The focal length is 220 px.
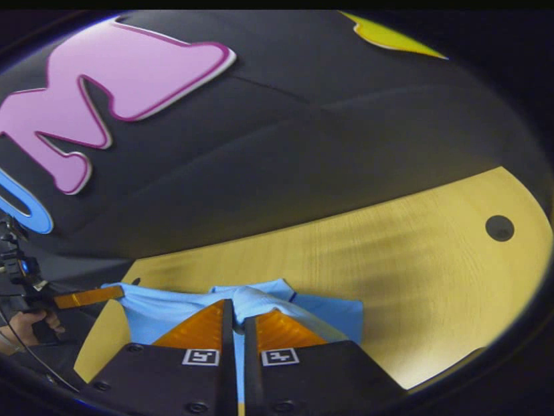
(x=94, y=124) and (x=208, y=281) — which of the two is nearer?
(x=94, y=124)

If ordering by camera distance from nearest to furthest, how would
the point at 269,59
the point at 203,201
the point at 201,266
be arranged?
the point at 269,59 < the point at 203,201 < the point at 201,266

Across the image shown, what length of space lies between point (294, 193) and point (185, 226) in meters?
0.250

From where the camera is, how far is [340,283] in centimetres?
30.1

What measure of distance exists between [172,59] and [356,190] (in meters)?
0.358

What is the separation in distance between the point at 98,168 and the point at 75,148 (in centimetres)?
6.3

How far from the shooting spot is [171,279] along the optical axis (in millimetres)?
504

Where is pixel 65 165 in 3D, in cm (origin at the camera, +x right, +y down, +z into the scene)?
(-37.2, -9.8, 23.5)

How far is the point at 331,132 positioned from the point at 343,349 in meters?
0.286

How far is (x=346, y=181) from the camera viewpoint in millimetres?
347

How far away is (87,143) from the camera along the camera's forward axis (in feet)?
0.731

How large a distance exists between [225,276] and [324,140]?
1.192 ft

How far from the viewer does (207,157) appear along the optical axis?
29.9 centimetres

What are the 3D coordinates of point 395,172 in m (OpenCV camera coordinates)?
(0.210, -0.070, 0.331)

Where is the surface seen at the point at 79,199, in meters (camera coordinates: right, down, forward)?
(-0.404, -0.027, 0.302)

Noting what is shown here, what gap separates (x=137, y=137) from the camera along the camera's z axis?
0.245m

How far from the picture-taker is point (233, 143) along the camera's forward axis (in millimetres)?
286

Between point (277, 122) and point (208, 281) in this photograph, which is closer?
point (277, 122)

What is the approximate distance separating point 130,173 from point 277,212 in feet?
0.925

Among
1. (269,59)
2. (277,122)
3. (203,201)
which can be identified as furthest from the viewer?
(203,201)

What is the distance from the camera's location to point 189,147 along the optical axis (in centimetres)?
28.0

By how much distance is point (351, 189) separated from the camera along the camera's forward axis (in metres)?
0.362

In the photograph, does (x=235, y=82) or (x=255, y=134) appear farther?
(x=255, y=134)
